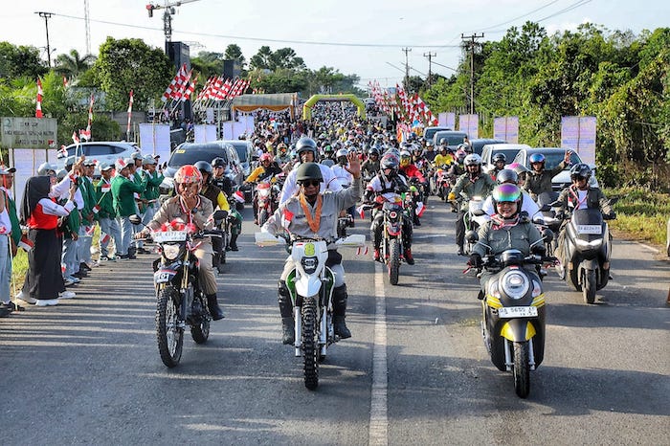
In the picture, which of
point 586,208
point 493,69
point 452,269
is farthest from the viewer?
point 493,69

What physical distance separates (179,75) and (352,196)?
87.3ft

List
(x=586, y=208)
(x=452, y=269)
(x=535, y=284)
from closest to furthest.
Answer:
1. (x=535, y=284)
2. (x=586, y=208)
3. (x=452, y=269)

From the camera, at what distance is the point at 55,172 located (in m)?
11.9

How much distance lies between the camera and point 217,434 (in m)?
6.21

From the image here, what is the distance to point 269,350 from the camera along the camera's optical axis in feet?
28.3

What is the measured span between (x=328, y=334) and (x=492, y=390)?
4.84 feet

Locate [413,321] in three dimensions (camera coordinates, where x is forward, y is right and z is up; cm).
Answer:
(995, 88, -110)

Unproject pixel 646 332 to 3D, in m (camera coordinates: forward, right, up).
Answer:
(9.33, 3.28, -1.15)

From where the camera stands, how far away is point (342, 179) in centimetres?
1500

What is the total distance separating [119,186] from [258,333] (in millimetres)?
6636

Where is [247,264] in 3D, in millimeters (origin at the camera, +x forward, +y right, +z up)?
(14438, -1428, -679)

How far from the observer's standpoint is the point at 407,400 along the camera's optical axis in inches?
274

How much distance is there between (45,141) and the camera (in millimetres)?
15867

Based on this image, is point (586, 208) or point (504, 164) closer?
point (586, 208)

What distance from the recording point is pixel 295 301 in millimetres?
7477

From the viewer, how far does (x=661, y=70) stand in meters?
23.2

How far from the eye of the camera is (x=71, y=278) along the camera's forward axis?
1280 cm

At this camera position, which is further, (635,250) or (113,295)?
(635,250)

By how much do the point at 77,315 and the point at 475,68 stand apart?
5671cm

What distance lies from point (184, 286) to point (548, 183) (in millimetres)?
7866

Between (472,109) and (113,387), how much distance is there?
47847 mm

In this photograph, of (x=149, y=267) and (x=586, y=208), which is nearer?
(x=586, y=208)
